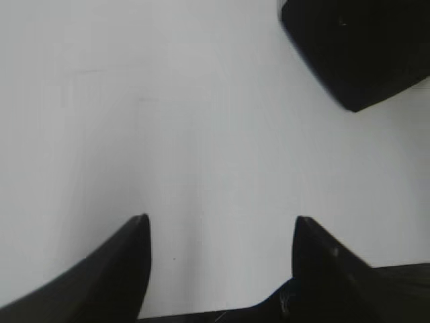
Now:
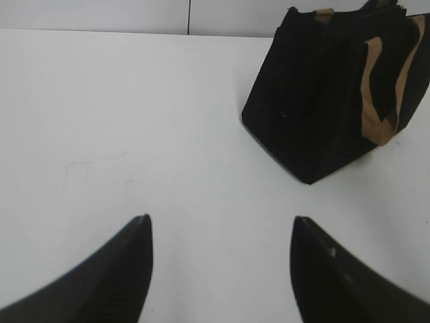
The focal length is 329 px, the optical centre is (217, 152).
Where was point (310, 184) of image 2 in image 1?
[355, 112]
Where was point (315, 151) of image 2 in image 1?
[373, 77]
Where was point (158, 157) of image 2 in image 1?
[172, 69]
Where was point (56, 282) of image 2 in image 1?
on the gripper
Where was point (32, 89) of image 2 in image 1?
out of view
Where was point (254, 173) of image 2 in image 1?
[289, 95]
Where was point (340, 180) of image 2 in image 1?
[393, 107]
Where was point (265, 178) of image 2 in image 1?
[301, 102]
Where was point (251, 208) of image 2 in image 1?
[281, 141]
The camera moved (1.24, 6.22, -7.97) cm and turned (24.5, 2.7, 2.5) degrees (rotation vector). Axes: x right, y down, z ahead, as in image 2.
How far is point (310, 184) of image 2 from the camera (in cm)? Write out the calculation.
In image 1: (355, 112)
Lens distortion: small
Corrected for the turn = (355, 112) rotated by (-24.5, -2.7, -2.5) degrees = (343, 250)
Disparity in y = 250 - 184 = 66 px
Pixels from centre = 250 - 152 = 98 px
Depth = (focal length × move down - pixels from centre × move ahead) / disparity = (329 × 6.22 - 98 × (-7.97)) / 66 = (2046.38 - (-781.06)) / 66 = 2827.44 / 66 = 42.8 cm
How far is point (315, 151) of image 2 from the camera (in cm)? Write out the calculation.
In image 1: (373, 77)
Lens distortion: small
Corrected for the turn = (373, 77) rotated by (-24.5, -2.7, -2.5) degrees = (353, 214)
Disparity in y = 214 - 151 = 63 px
Pixels from centre = 214 - 152 = 62 px
Depth = (focal length × move down - pixels from centre × move ahead) / disparity = (329 × 6.22 - 62 × (-7.97)) / 63 = (2046.38 - (-494.14)) / 63 = 2540.52 / 63 = 40.3 cm
